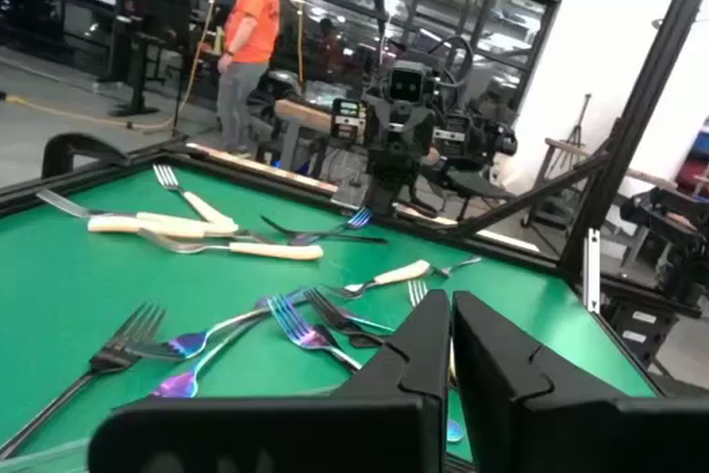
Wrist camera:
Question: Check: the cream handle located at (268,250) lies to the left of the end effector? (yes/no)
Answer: yes

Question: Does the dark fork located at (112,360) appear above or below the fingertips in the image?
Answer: below

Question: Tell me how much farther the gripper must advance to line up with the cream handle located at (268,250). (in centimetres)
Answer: 38.1 cm

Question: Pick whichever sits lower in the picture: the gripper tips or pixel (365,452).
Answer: pixel (365,452)

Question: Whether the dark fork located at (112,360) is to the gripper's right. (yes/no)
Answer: no

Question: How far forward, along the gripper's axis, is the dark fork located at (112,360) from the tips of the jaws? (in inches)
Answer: 6.0 in

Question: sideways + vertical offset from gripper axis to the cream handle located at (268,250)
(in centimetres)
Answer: 17.9 cm left, 13.9 cm down

